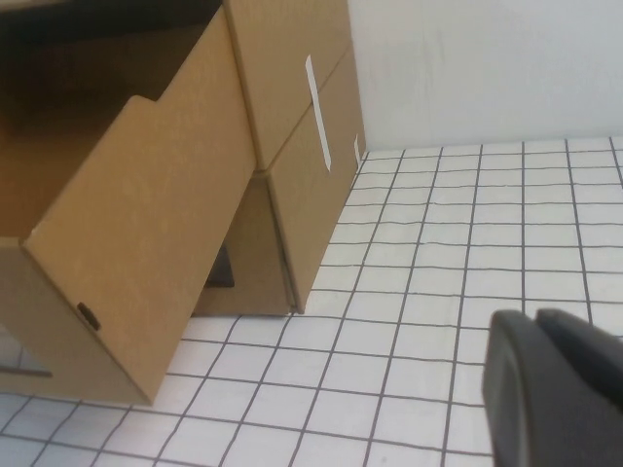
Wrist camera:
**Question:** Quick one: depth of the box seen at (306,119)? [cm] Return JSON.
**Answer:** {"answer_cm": 53.4}

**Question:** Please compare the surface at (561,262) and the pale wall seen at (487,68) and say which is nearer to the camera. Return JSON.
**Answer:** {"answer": "surface at (561,262)"}

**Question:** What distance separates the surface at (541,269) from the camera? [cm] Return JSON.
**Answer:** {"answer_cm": 51.4}

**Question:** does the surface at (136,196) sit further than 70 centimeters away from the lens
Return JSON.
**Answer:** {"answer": false}

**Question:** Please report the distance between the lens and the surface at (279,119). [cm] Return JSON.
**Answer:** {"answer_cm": 46.7}

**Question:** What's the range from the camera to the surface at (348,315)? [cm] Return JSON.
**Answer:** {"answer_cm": 50.4}

